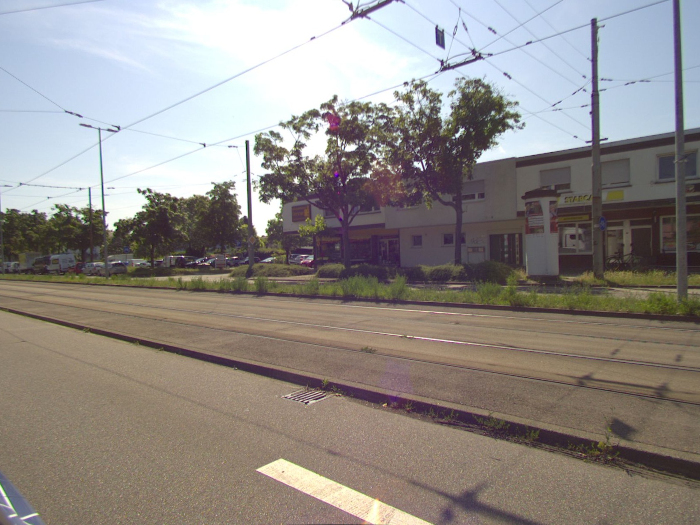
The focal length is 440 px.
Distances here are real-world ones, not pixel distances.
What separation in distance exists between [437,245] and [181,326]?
25687 millimetres

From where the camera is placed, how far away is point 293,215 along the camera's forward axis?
40.4 m

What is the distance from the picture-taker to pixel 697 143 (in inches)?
863

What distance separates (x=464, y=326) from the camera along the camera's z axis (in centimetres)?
878

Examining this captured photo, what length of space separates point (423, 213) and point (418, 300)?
66.3 ft

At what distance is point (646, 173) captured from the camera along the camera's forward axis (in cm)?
2325

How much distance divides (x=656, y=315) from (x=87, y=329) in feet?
40.1

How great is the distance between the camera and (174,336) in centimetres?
865

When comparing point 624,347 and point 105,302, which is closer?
point 624,347

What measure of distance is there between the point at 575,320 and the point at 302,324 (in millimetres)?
5726

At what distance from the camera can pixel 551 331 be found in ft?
25.9

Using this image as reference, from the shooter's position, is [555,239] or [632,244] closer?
[555,239]

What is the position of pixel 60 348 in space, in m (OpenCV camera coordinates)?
(-5.40, 1.56, 8.02)

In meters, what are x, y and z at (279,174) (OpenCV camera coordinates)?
(-4.61, -5.57, 28.40)

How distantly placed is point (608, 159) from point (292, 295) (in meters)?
19.7

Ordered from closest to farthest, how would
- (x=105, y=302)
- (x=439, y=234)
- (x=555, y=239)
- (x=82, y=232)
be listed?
(x=105, y=302) → (x=555, y=239) → (x=439, y=234) → (x=82, y=232)

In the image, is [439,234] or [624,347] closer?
[624,347]

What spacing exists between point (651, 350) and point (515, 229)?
81.0 ft

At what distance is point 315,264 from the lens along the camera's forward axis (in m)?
41.9

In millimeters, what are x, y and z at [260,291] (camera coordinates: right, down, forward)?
(-3458, 1074, 16698)

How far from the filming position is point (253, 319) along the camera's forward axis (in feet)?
35.6

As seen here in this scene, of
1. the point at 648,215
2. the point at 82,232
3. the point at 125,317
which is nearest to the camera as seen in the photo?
the point at 125,317

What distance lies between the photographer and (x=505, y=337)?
7513 mm
